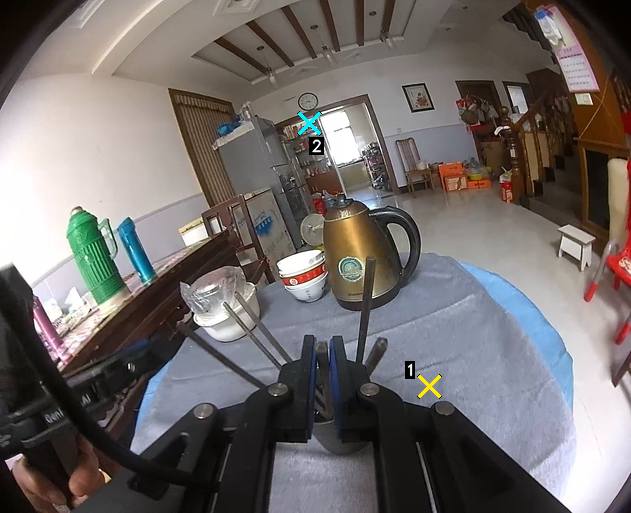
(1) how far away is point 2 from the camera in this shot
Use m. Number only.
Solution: 3.99
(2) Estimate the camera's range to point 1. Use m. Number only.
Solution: 0.29
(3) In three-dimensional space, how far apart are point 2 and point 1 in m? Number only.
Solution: 4.86
